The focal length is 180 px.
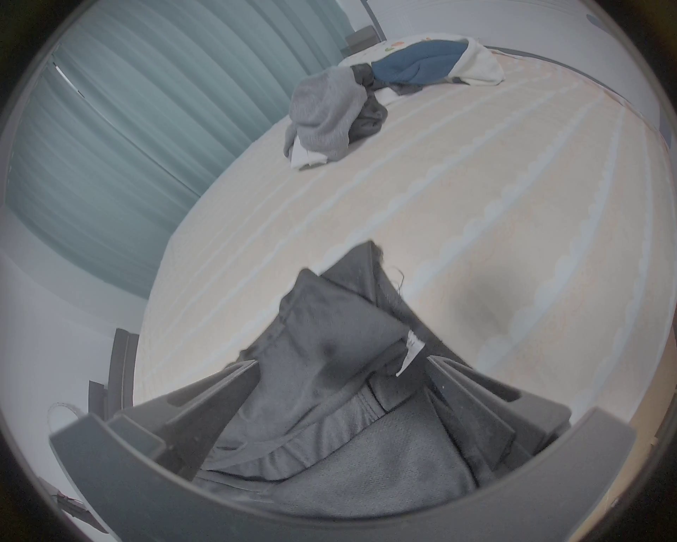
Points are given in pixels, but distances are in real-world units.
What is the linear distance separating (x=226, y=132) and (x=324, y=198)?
141.4cm

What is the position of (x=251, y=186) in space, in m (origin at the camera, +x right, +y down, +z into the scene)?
(-0.242, -0.238, 0.454)

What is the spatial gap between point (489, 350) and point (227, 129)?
1657 millimetres

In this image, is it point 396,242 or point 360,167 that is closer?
point 396,242

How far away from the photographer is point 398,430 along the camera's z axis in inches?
3.78

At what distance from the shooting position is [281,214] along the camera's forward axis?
287 millimetres

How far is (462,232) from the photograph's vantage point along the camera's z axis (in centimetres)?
13.7

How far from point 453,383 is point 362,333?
0.076 meters

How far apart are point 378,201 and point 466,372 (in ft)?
0.592

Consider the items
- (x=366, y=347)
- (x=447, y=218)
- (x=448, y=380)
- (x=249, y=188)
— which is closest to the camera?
(x=448, y=380)

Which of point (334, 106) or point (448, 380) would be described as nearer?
point (448, 380)

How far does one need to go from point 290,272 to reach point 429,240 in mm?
155

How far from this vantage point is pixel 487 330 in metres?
0.101

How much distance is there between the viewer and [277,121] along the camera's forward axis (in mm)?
1084

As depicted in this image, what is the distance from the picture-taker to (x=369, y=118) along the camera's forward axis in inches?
10.15

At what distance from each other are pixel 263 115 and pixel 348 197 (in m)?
1.417

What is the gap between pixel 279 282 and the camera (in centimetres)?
21.7

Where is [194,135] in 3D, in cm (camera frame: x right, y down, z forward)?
(-103.5, -97.4, 90.1)

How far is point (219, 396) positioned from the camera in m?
0.054

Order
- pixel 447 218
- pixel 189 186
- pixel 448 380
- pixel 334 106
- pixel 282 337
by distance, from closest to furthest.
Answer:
pixel 448 380
pixel 447 218
pixel 282 337
pixel 334 106
pixel 189 186

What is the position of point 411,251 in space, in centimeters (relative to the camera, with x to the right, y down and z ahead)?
(6.5, -1.8, 15.4)

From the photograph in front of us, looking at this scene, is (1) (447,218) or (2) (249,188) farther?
(2) (249,188)

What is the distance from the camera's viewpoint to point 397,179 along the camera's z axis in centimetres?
19.7
